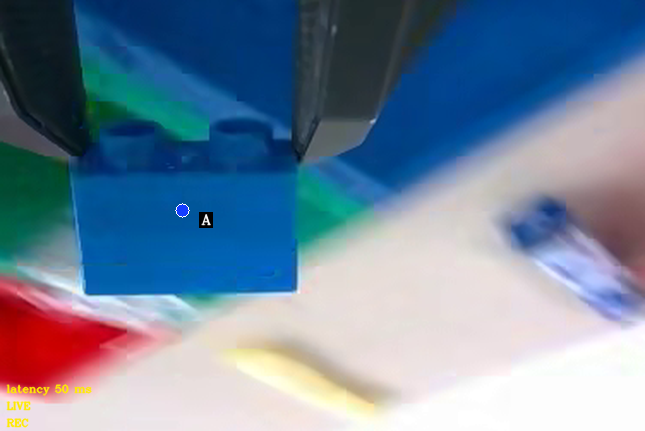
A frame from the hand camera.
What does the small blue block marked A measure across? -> 3.1 cm.
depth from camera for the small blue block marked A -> 9.6 cm.
